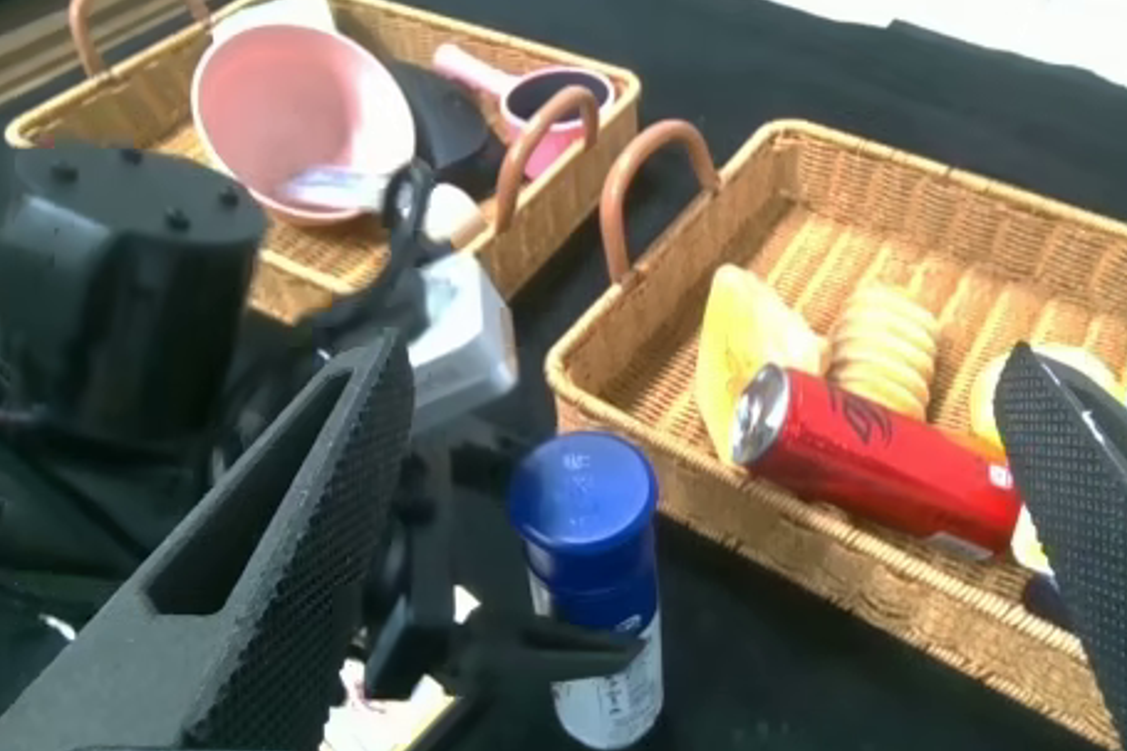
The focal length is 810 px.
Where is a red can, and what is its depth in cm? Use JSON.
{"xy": [878, 457], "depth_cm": 37.5}
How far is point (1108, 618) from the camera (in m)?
0.10
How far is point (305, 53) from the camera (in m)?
0.60
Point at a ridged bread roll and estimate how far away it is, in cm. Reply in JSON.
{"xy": [885, 345], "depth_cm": 47.5}
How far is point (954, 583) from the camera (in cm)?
35.8
